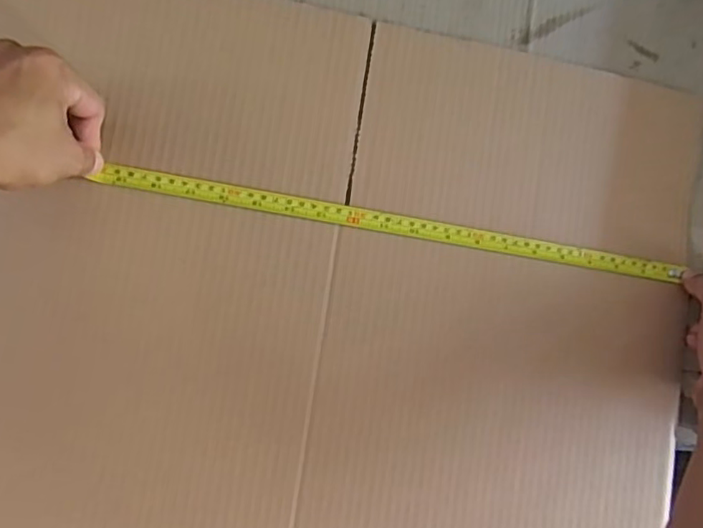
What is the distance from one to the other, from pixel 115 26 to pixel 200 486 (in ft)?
1.178

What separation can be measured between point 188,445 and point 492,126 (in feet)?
1.154

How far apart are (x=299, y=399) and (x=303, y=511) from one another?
83 mm

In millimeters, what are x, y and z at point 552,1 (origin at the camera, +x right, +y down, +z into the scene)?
(180, -235, 506)

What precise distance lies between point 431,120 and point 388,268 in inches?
5.08

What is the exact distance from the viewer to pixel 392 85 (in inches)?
18.51

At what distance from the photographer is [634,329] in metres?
0.483

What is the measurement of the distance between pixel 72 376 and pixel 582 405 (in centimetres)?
40.5

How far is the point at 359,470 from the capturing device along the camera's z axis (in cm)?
43.8

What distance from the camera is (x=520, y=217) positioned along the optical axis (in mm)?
474

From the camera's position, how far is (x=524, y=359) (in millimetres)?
465

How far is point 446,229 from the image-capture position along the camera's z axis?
46.4 centimetres

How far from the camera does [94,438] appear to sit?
17.03 inches

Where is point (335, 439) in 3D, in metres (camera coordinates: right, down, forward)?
(-0.012, 0.135, 0.439)

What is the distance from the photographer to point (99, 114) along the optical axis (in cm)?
40.0

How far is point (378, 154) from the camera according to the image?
0.463 meters

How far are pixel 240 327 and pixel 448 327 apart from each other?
0.164 meters

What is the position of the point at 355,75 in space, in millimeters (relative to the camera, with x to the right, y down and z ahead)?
(4, -154, 467)
